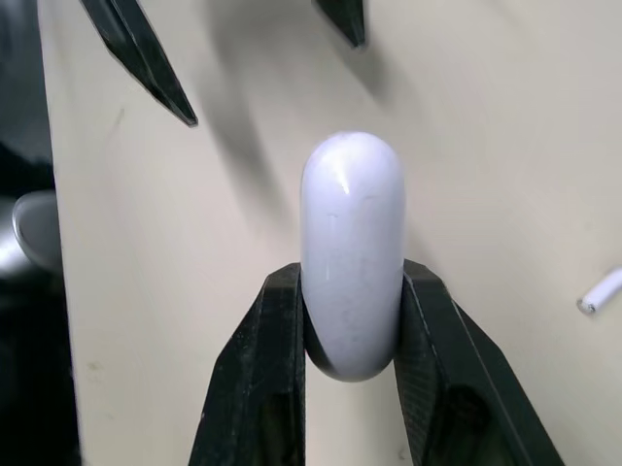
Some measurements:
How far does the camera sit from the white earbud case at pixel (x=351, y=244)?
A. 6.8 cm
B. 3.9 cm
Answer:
A. 6.8 cm
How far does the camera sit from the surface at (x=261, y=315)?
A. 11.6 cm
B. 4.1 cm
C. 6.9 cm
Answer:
C. 6.9 cm
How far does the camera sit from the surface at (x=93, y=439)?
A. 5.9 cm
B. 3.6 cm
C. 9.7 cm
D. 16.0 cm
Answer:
D. 16.0 cm
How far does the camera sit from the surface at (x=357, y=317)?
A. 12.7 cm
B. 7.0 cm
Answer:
B. 7.0 cm
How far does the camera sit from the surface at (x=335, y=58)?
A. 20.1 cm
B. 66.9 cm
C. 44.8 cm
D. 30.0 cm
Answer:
A. 20.1 cm
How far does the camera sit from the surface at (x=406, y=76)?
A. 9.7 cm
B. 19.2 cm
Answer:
B. 19.2 cm
